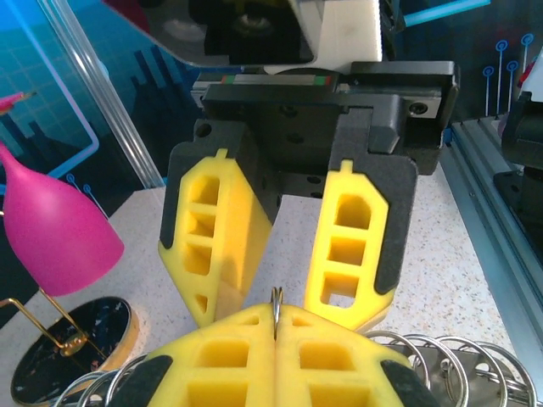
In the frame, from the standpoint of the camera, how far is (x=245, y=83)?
0.123 m

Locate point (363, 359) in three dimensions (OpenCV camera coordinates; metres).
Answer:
(0.018, 0.030, 0.064)

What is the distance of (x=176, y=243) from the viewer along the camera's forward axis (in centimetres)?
11.4

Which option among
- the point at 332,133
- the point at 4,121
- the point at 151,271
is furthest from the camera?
the point at 4,121

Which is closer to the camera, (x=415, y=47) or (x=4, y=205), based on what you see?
(x=4, y=205)

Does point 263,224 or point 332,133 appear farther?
point 263,224

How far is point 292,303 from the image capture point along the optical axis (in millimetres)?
400

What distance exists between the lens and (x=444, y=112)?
4.43 inches

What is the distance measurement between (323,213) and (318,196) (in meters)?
0.061

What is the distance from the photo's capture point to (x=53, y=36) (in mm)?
684

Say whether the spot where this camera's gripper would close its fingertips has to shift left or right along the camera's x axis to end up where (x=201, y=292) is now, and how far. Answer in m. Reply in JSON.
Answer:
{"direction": "left", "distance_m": 0.025}

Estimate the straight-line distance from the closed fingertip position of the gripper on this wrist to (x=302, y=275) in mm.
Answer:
349

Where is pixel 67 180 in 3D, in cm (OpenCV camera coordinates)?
(-42.3, -4.7, 67.8)

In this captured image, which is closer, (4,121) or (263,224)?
(263,224)

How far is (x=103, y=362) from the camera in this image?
38.2 centimetres

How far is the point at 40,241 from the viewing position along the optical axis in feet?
0.921

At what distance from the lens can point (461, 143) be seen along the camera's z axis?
583 millimetres

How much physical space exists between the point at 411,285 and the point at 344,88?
1.039 ft

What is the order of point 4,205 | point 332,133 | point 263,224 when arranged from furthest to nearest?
1. point 4,205
2. point 263,224
3. point 332,133

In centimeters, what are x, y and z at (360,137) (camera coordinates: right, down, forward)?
(2.7, -2.0, 10.1)

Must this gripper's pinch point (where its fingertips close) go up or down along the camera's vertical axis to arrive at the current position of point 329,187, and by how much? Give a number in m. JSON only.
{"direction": "up", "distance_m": 0.039}

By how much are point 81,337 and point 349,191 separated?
0.457 m

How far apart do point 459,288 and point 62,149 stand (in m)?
0.740

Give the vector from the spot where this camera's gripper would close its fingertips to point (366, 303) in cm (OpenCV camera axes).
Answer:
(2.6, -0.6, 0.1)

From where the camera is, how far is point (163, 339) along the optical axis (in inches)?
16.22

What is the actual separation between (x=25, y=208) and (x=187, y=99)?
537mm

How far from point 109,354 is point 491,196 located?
0.533 metres
